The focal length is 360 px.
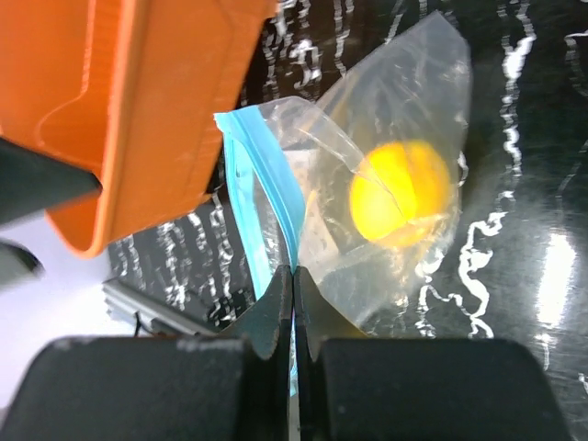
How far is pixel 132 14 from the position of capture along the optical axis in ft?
0.793

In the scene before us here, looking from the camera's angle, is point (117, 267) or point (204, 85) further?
point (117, 267)

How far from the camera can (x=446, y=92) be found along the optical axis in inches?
11.29

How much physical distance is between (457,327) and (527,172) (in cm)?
15.2

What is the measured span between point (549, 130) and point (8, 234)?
0.827 metres

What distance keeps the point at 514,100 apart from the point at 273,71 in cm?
23.5

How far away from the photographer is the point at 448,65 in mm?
281

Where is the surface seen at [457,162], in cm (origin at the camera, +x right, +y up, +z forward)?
(13.2, 5.2, 29.7)

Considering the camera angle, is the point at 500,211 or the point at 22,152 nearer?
the point at 22,152

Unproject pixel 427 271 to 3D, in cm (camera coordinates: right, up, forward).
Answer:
(12.2, -4.4, 33.8)

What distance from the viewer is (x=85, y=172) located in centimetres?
18.3

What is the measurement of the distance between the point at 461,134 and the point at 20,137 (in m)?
0.551

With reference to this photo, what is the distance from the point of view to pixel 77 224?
0.439 metres

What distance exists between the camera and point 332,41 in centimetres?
33.8

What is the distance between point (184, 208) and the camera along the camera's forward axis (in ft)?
1.519

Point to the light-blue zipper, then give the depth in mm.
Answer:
[266, 175], 140 mm

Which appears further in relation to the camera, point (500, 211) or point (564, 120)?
point (500, 211)

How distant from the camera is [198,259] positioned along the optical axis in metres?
0.561
